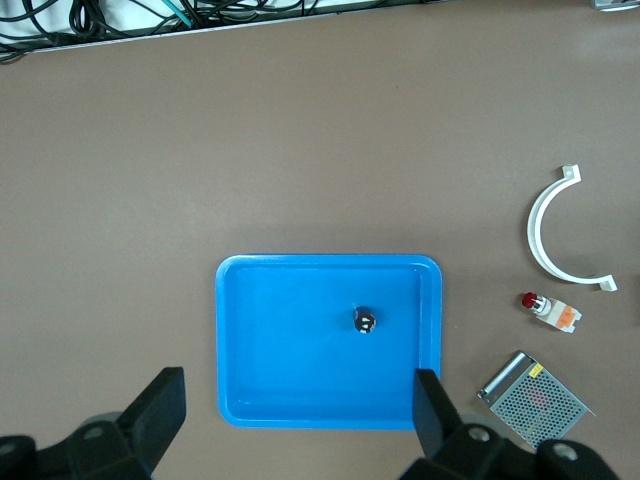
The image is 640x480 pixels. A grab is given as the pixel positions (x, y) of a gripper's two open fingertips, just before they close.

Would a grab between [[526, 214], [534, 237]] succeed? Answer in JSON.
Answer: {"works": false, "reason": "finger_hits_object"}

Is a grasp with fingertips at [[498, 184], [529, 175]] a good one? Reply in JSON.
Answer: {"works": false, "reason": "misses"}

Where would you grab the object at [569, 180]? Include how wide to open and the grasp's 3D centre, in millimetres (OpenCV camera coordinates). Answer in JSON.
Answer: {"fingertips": [[522, 250], [542, 243]], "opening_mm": 32, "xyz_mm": [318, 4, 584]}

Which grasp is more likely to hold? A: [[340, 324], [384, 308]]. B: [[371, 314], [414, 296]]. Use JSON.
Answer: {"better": "A", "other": "finger_hits_object"}

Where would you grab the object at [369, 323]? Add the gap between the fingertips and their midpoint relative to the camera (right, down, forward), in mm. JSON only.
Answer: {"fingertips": [[347, 323], [379, 312]], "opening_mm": 50, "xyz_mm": [60, 110, 581]}

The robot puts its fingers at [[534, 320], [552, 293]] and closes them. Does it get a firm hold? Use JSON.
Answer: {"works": true}

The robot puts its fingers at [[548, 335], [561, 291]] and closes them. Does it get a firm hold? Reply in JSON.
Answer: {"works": true}

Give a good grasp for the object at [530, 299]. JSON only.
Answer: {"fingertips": [[537, 325], [555, 293]]}

